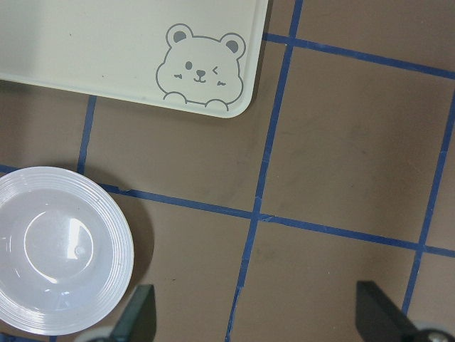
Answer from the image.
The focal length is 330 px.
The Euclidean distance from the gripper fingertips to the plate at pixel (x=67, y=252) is 0.375 m.
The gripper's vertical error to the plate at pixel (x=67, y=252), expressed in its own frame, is 0.079 m down.
